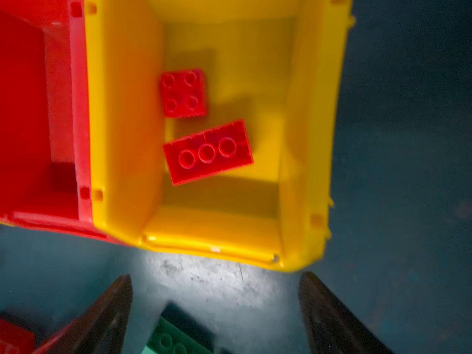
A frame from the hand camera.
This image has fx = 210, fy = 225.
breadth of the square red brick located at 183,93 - 3.3 cm
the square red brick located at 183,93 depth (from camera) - 15.2 cm
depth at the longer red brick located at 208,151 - 15.3 cm
